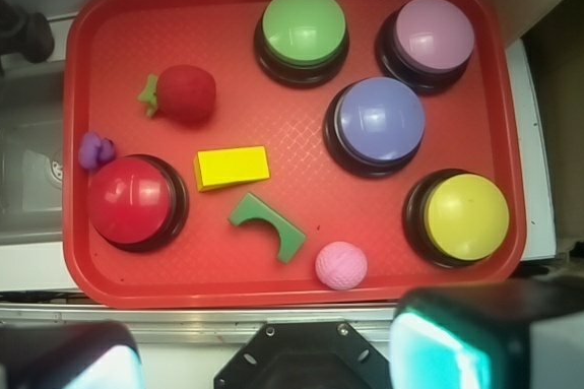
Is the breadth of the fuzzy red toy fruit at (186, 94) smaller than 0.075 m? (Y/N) Y
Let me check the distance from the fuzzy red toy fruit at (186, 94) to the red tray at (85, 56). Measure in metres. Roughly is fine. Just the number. 0.12
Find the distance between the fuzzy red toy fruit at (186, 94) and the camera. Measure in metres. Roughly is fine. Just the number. 0.28
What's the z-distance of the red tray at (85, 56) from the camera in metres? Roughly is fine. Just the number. 0.31
